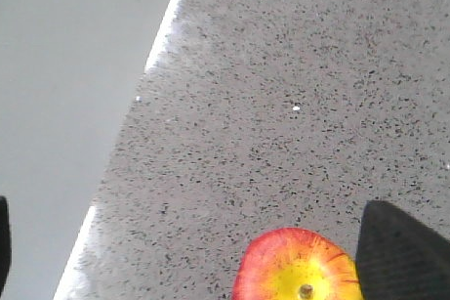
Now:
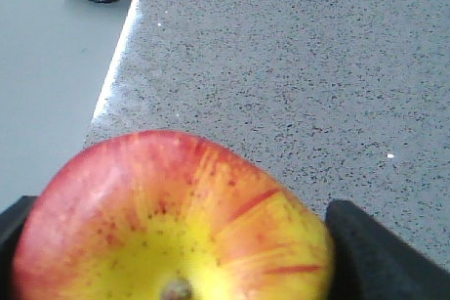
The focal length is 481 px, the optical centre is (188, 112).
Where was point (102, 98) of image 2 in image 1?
[160, 35]
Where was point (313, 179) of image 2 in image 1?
[398, 132]
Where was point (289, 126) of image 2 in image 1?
[371, 72]
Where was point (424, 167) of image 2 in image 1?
out of view
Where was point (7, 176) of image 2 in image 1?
[62, 121]
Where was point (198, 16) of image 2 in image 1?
out of view
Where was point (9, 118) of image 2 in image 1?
[65, 65]
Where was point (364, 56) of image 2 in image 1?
out of view
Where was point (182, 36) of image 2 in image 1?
out of view
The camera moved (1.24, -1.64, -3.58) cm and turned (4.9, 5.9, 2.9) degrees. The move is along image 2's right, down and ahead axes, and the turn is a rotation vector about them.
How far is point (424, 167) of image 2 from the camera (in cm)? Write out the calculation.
Match in image 1: out of view, so can't triangulate
Depth ≈ 39.4 cm
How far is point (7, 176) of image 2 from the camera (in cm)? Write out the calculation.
Match in image 1: (62, 121)
Lens distortion: small
Without the rotation = (62, 121) rotated by (-4.9, -5.9, -2.9) degrees = (8, 171)
Parallax in y = 171 − 176 = -5 px, too small to triangulate
Depth ≈ 142.4 cm
